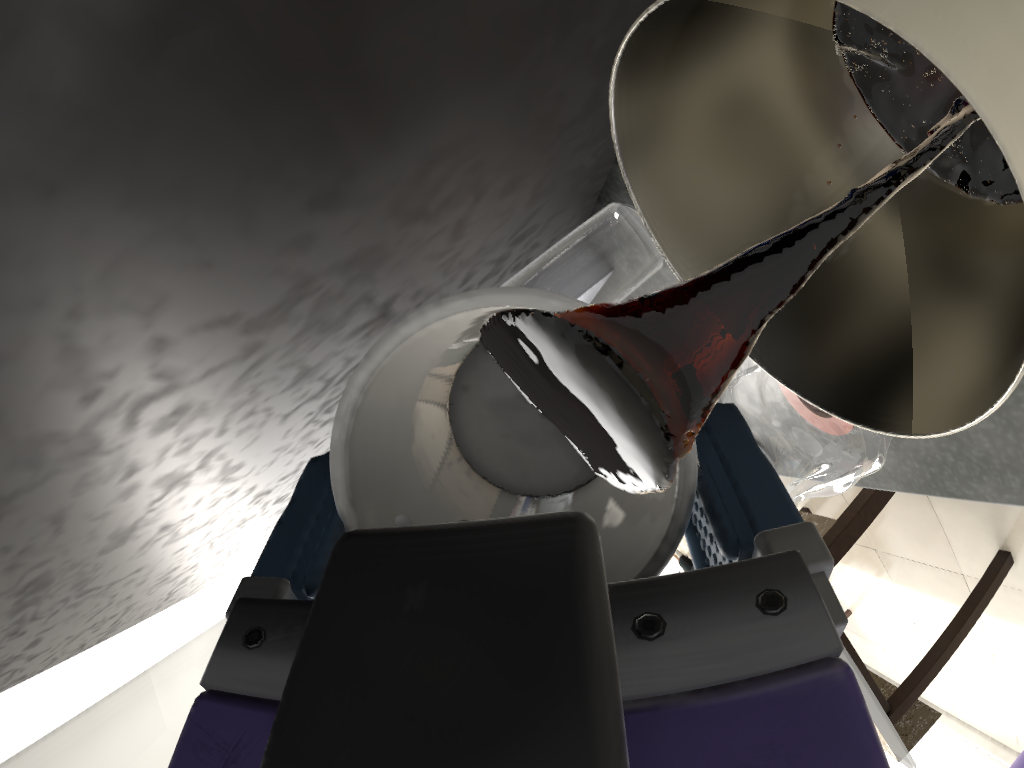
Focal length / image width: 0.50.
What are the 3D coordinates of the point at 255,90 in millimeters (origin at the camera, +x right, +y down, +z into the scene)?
(-65, -74, 103)

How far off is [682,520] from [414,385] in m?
0.083

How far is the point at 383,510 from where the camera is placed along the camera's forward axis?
12.4cm

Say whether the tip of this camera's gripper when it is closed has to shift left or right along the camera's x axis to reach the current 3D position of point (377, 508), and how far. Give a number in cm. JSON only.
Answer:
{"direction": "left", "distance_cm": 3.7}

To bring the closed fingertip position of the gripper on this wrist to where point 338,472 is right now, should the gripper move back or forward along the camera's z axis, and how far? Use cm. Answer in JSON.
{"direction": "back", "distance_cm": 5.0}

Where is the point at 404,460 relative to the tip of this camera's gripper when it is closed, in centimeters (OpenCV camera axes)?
(-3.5, 1.3, -1.3)

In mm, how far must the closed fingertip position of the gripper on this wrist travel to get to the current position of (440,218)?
143

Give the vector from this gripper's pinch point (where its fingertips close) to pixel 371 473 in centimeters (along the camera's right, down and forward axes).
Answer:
(-3.8, 1.3, -3.5)

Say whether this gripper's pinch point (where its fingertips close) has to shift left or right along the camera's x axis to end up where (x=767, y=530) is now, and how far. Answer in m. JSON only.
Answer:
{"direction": "right", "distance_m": 0.042}

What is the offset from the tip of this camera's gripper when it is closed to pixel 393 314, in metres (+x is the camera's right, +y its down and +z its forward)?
(-0.083, -0.056, 0.177)

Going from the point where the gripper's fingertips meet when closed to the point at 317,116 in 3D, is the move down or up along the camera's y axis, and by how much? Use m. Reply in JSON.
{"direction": "up", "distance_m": 0.088}

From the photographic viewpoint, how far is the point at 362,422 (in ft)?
0.376

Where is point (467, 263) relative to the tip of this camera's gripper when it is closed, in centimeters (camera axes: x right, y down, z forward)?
(-3.5, -9.5, 19.5)

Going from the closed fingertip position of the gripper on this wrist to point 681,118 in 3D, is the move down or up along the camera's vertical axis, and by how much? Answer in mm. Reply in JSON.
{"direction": "up", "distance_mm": 84}

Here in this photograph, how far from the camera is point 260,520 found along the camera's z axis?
609mm

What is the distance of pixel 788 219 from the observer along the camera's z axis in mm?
144

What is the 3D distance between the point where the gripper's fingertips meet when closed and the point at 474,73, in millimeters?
123

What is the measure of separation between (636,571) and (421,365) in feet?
0.256

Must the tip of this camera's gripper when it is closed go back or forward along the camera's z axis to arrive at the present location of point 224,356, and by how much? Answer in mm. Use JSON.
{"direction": "forward", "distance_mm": 50}

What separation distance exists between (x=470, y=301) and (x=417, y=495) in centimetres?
7.0
